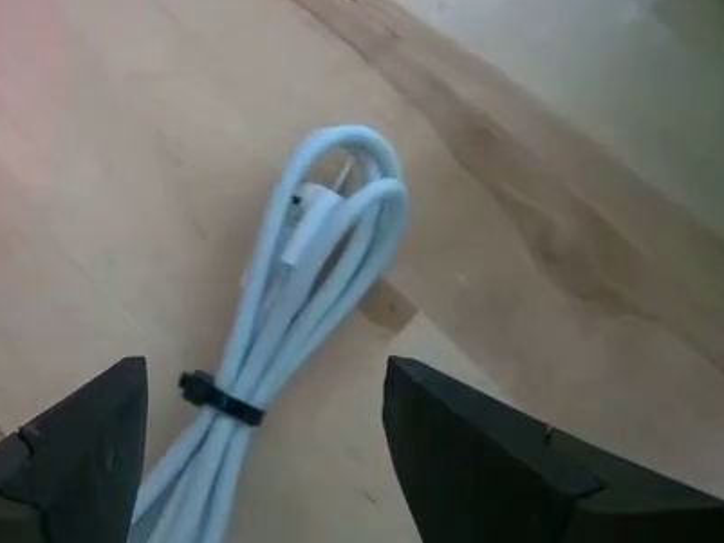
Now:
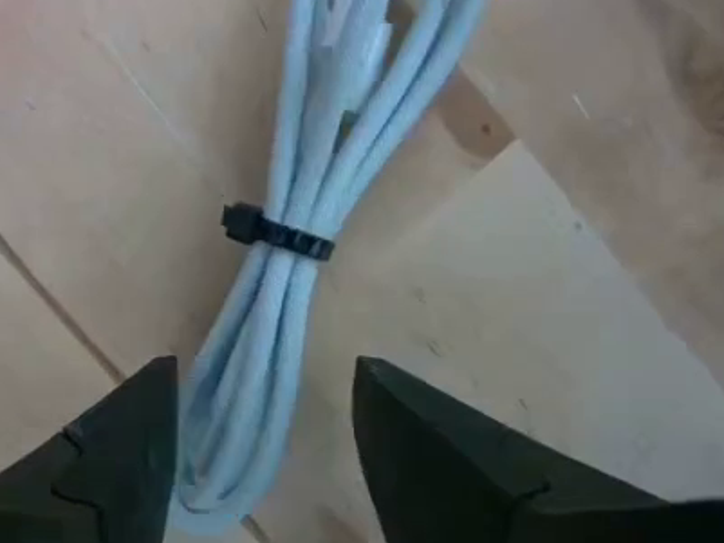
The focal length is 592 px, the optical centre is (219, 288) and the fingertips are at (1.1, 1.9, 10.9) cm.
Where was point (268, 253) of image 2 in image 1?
[214, 416]
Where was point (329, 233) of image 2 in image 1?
[263, 405]
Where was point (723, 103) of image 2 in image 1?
[580, 275]
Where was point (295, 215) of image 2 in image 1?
[240, 389]
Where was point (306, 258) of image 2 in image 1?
[243, 423]
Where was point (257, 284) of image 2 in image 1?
[201, 439]
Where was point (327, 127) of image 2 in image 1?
[274, 324]
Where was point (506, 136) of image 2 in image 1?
[410, 310]
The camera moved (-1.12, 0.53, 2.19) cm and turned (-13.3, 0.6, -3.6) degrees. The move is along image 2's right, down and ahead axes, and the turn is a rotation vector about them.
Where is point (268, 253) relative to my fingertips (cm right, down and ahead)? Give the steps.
Same point in image 1: (214, 416)
Lens distortion: small
Without the rotation = (214, 416) rotated by (13.3, -0.6, 3.6) degrees = (204, 276)
Shift in x = 204 - 268 = -64 px
Pixels from centre = 204 - 219 = -15 px
Depth = (focal length · move right - pixels from centre · move ahead) / shift = (592 · (-1.12) - (-15) · 2.19) / (-64) = (-663.04 - (-32.85)) / (-64) = -630.19 / (-64) = 9.8 cm
Right of the camera = (x - centre x) · depth / focal length = (268 - 219) · 9.8 / 592 = 0.8 cm
Down from the camera = (y - centre y) · depth / focal length = (253 - 288) · 9.8 / 592 = -0.6 cm
From the fingertips = (right, down, depth) - fingertips = (0.8, -0.6, 9.8) - (1.1, 1.9, 10.9) = (-0.3, -2.5, -1.1) cm
Between the fingers? no
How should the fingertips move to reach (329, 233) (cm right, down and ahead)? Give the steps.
Same point in image 1: (263, 405)
Lens distortion: small
Without the rotation = (263, 405) rotated by (13.3, -0.6, 3.6) degrees = (253, 268)
Shift in x = 253 - 329 = -76 px
Pixels from centre = 253 - 219 = 34 px
Depth = (focal length · move right - pixels from centre · move ahead) / shift = (592 · (-1.12) - 34 · 2.19) / (-76) = (-663.04 - 74.46) / (-76) = -737.5 / (-76) = 9.7 cm
Right of the camera = (x - centre x) · depth / focal length = (329 - 219) · 9.7 / 592 = 1.8 cm
Down from the camera = (y - centre y) · depth / focal length = (233 - 288) · 9.7 / 592 = -0.9 cm
From the fingertips = (right, down, depth) - fingertips = (1.8, -0.9, 9.7) - (1.1, 1.9, 10.9) = (0.7, -2.8, -1.2) cm
Between the fingers? no
